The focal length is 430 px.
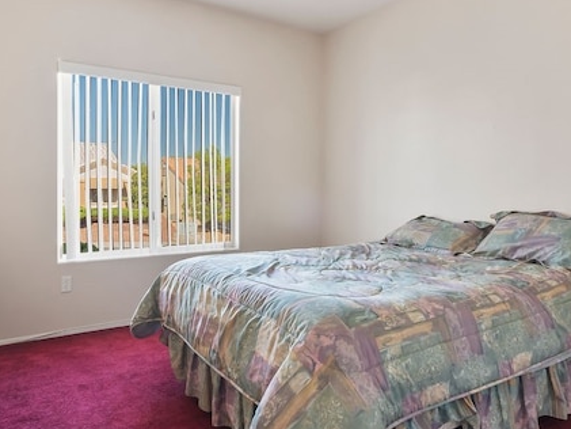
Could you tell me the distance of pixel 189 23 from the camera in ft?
11.8

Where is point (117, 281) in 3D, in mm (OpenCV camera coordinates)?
(-1338, 531, 3405)

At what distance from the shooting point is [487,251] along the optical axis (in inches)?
101

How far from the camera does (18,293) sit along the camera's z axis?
302 centimetres

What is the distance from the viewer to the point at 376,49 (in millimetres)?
3806

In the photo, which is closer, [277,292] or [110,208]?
[277,292]

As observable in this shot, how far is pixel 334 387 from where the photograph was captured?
1.28 metres

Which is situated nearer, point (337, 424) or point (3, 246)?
point (337, 424)

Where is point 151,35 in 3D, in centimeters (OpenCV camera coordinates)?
(-109, -145, 343)

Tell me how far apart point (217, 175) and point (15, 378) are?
7.03 ft

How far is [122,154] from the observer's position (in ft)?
11.1

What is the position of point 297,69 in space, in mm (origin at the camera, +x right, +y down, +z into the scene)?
(122, -1452, 4260)

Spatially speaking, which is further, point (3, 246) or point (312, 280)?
point (3, 246)

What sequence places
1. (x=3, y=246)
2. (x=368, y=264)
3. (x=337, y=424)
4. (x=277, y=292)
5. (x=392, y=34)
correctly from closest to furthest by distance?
(x=337, y=424) → (x=277, y=292) → (x=368, y=264) → (x=3, y=246) → (x=392, y=34)

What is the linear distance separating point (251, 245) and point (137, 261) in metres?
1.05

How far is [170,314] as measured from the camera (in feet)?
7.50

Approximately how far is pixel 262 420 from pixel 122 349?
1940 mm

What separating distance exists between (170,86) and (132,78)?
12.5 inches

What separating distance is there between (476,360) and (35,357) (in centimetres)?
261

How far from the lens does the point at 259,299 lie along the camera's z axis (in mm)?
1719

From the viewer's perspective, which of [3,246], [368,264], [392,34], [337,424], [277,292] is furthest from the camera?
[392,34]

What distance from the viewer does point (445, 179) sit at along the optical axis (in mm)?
3281

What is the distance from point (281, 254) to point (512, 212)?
4.93 ft
